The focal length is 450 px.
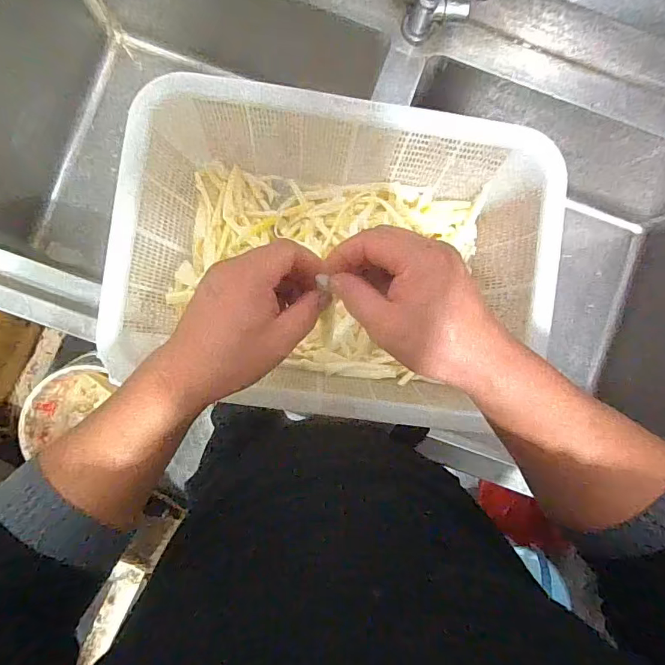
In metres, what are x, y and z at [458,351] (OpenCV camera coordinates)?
(0.079, 0.012, 0.286)

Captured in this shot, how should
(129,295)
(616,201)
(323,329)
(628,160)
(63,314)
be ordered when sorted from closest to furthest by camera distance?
(129,295)
(323,329)
(63,314)
(628,160)
(616,201)

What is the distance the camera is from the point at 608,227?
83.5 centimetres

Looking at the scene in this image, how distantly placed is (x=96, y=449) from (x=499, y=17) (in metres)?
0.643

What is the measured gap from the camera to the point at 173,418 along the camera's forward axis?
11.99 inches

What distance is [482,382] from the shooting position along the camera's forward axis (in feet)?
0.957

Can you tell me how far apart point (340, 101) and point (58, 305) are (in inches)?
17.48

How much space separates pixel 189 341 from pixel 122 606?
0.644ft

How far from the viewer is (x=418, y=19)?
0.575 meters

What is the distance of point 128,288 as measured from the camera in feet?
1.446

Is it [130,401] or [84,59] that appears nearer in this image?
[130,401]

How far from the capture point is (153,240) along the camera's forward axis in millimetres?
476

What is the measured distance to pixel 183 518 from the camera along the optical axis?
36.2cm

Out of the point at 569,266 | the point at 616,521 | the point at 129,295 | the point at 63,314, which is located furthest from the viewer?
the point at 569,266

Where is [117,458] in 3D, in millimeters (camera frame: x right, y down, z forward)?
(-142, 83, 299)

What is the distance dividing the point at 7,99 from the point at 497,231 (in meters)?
0.731

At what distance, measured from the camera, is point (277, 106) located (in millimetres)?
450

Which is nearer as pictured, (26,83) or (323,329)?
(323,329)

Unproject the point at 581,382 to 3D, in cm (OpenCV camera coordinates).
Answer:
(45.3, 9.0, 82.6)

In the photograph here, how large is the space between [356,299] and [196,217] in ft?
1.011

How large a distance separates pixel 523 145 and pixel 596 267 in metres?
0.498

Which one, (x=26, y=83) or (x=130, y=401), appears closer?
(x=130, y=401)

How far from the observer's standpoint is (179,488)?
365 millimetres
